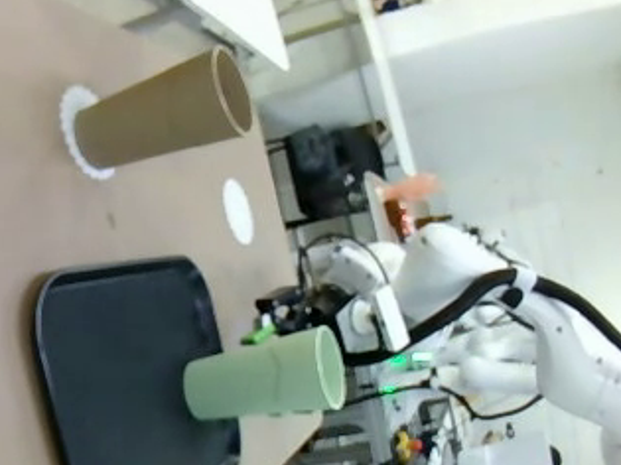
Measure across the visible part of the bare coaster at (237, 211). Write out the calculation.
Actual size ≈ 9.4 cm
Edges: (230, 179), (246, 242)
Size in pixels = √((246 − 230)² + (242 − 179)²) = 65 px
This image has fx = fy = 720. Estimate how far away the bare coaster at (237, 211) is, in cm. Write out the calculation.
Depth = focal length × actual size / size in pixels = 720 × 9.4 / 65 = 104.1 cm
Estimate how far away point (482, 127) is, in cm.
452.3
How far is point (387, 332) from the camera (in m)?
0.821
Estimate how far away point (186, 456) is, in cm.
75.2
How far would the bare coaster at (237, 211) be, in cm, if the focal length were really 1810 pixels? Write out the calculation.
Depth = focal length × actual size / size in pixels = 1810 × 9.4 / 65 = 261.8 cm
